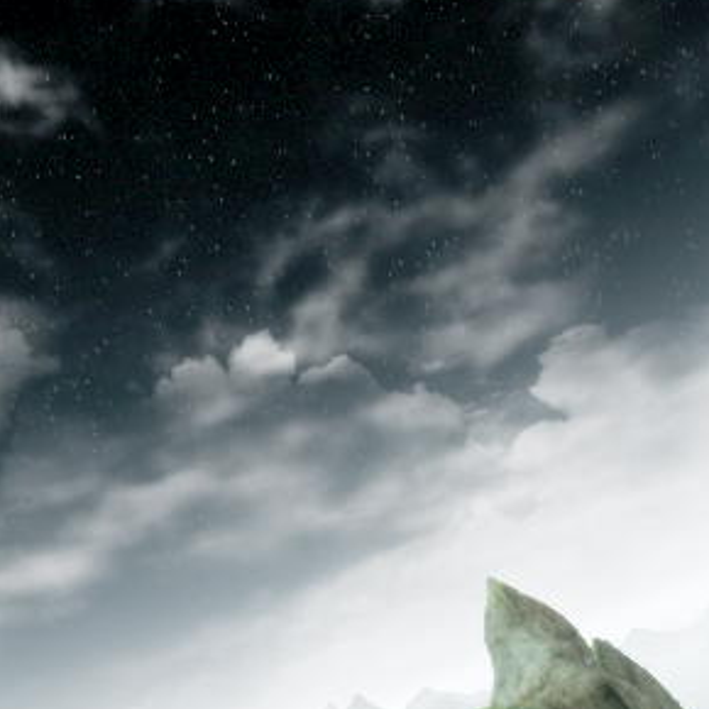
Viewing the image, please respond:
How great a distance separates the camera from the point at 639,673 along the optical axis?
50.5 m

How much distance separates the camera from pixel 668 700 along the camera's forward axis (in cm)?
4967

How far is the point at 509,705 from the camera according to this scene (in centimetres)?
4106

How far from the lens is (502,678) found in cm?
4255

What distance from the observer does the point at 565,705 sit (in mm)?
39543

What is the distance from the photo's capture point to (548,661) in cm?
4132

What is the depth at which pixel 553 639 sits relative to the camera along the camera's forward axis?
44.3 m
